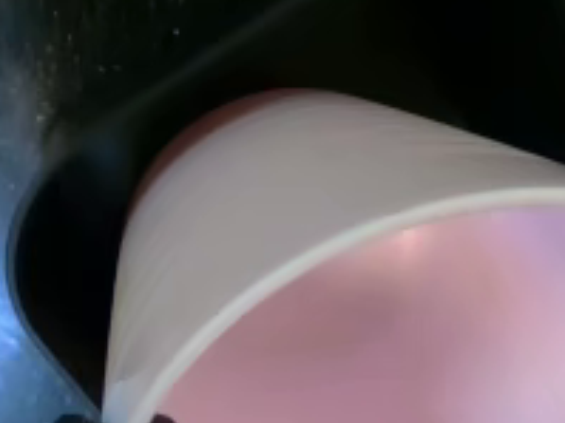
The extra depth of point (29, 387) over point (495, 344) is 3 cm.
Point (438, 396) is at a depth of 16 cm.
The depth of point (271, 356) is 17 cm.
